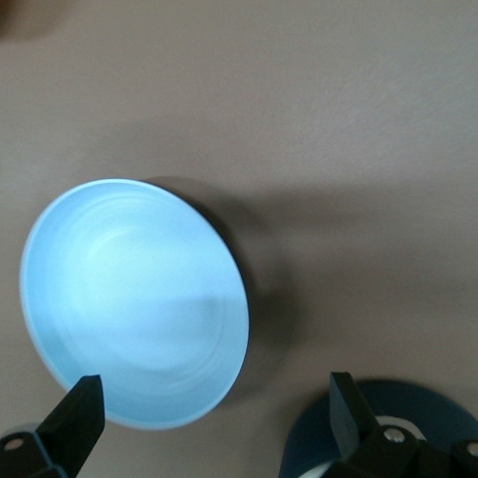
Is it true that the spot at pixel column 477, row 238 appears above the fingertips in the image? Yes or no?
yes
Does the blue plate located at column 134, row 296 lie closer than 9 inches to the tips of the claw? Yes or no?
yes
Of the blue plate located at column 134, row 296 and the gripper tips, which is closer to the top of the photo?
the blue plate located at column 134, row 296
